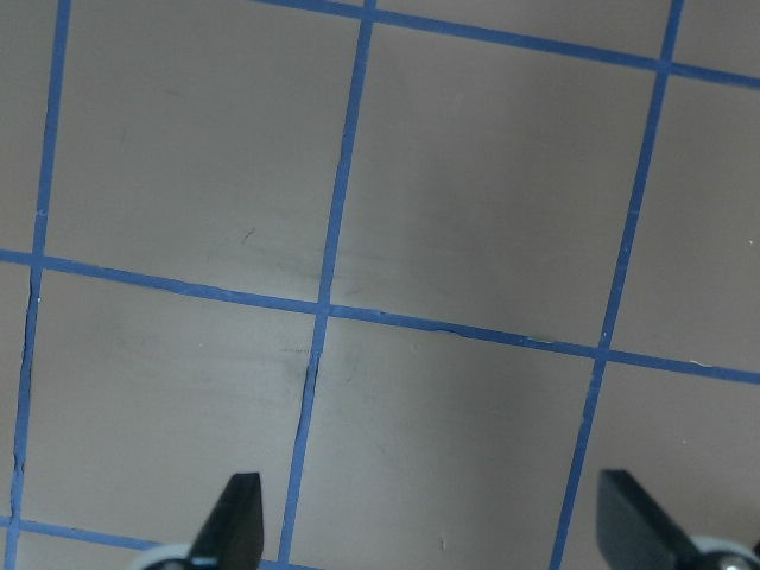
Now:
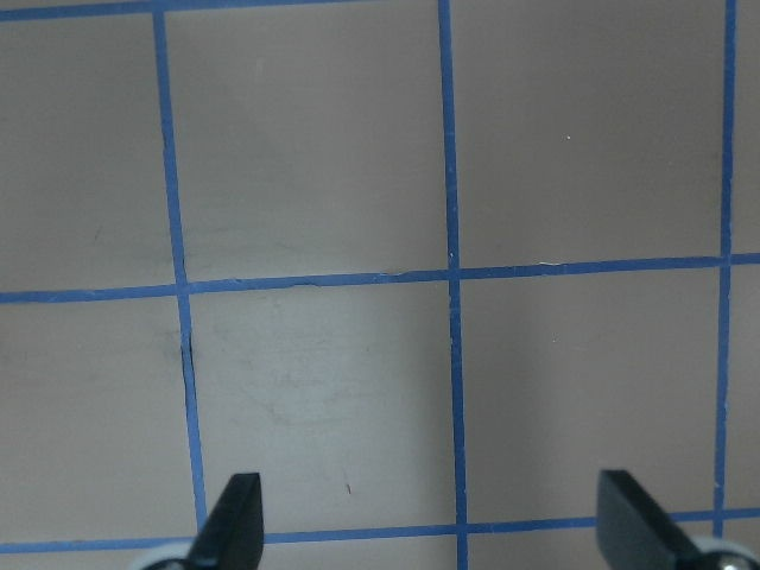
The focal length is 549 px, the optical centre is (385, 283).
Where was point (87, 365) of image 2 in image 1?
[205, 365]
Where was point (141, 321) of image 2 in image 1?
[273, 333]
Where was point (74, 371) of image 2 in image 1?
[190, 368]
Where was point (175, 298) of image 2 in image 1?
[313, 317]
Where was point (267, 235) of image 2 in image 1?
[423, 274]
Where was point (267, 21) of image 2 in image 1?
[478, 57]
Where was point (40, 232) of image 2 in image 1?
[190, 219]
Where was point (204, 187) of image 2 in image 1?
[371, 211]
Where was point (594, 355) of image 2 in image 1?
[720, 463]
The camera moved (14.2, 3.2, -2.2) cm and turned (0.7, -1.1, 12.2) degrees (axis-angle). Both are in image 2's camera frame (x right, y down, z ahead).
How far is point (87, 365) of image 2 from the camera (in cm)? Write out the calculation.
Match in image 1: (205, 365)
Lens distortion: small
Corrected for the turn = (205, 365) rotated by (-0.7, 1.1, -12.2) degrees = (238, 406)
Shift in x = 238 - 87 = 151 px
Pixels from centre = 238 - 385 = -147 px
Depth = (focal length * move right - pixels from centre * move ahead) / shift = (549 * 14.2 - (-147) * (-2.2)) / 151 = (7795.8 - 323.4) / 151 = 7472.4 / 151 = 49.5 cm
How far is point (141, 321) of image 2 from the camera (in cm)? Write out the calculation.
Match in image 1: (273, 333)
Lens distortion: small
Corrected for the turn = (273, 333) rotated by (-0.7, 1.1, -12.2) degrees = (297, 361)
Shift in x = 297 - 141 = 156 px
Pixels from centre = 297 - 385 = -88 px
Depth = (focal length * move right - pixels from centre * move ahead) / shift = (549 * 14.2 - (-88) * (-2.2)) / 156 = (7795.8 - 193.6) / 156 = 7602.2 / 156 = 48.7 cm
